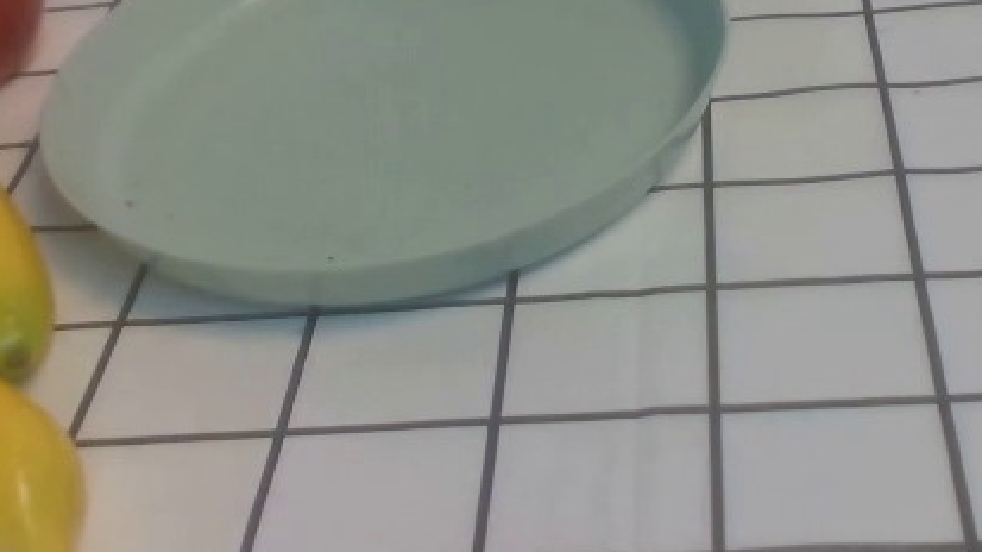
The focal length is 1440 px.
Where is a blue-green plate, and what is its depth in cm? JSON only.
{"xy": [381, 79], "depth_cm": 40.2}
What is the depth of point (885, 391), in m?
0.30
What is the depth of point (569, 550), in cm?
27.8
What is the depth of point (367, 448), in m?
0.30
